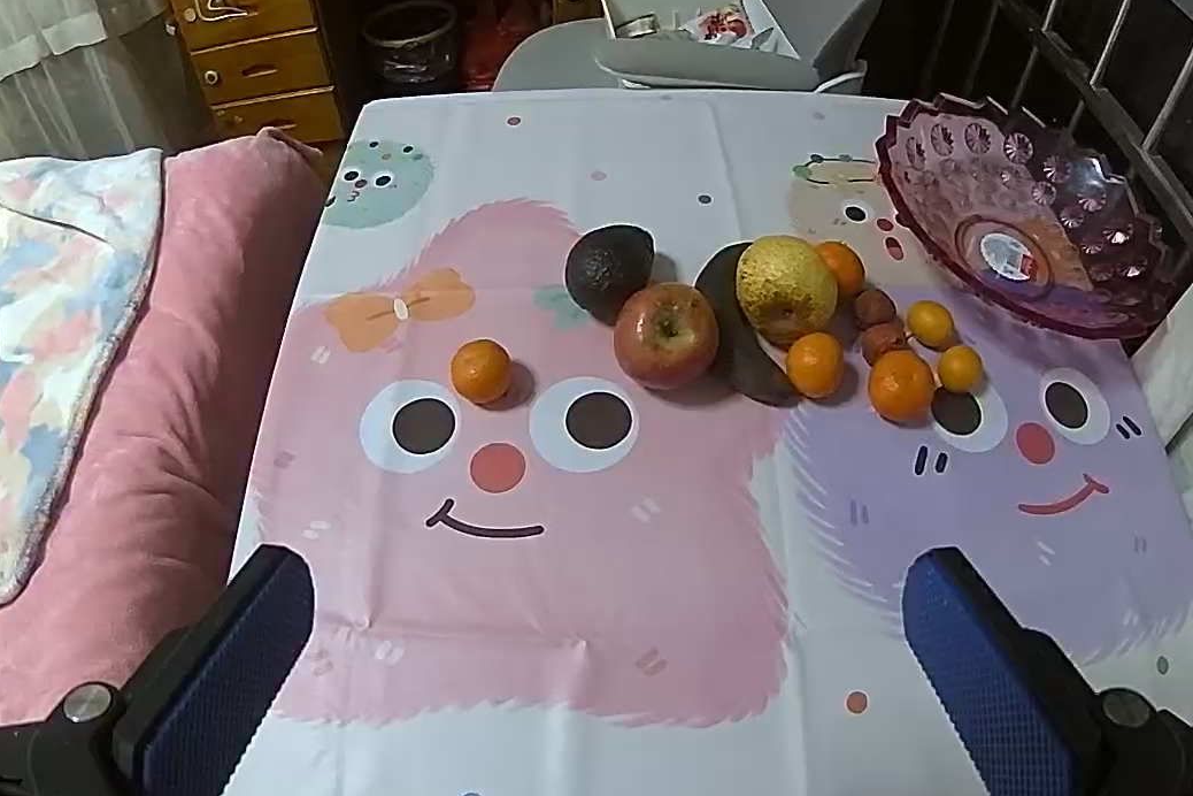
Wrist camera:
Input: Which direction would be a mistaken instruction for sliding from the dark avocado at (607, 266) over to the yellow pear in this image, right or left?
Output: left
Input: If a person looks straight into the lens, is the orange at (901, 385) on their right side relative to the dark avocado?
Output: no
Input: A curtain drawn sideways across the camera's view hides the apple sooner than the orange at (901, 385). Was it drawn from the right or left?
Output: left
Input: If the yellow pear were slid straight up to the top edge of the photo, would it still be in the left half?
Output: no
